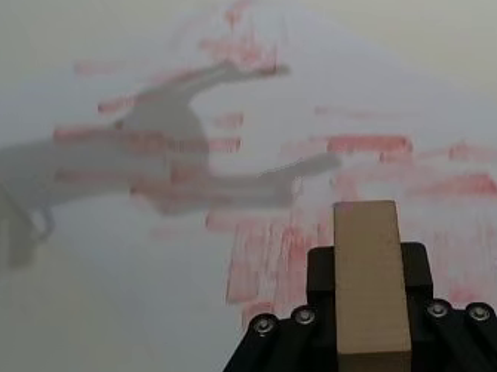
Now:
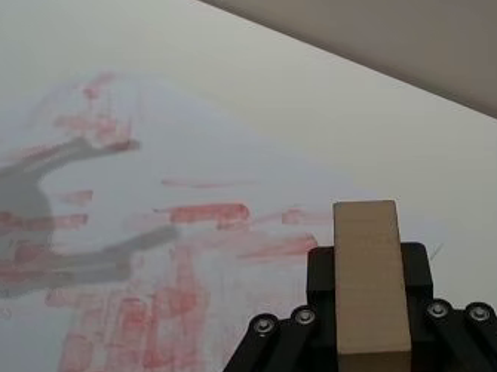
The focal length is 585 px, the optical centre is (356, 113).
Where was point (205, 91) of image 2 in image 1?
[350, 19]
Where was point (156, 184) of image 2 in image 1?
[308, 111]
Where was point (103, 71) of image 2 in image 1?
out of view
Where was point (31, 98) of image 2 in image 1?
[174, 21]
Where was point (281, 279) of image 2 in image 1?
[455, 218]
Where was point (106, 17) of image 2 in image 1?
out of view
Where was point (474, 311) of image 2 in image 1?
on the gripper
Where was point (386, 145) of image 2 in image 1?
out of view
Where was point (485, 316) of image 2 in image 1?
on the gripper
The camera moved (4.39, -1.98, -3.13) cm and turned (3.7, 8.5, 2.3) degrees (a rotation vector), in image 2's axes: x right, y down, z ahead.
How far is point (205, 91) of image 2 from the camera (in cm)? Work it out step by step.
In image 1: (350, 19)
Lens distortion: small
With the camera's turn undone = (350, 19) rotated by (-3.7, -8.5, -2.3) degrees = (260, 59)
Parallax in x = 260 − 205 = 55 px
Pixels from centre = 260 − 356 = -96 px
Depth = (focal length × move right − pixels from centre × move ahead) ÷ parallax = (585 × 4.39 − (-96) × (-3.13)) ÷ 55 = (2568.15 − 300.48) ÷ 55 = 2267.67 ÷ 55 = 41.2 cm
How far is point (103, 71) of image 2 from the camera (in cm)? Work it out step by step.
In image 1: out of view, so can't triangulate
Depth by eye ≈ 42.5 cm
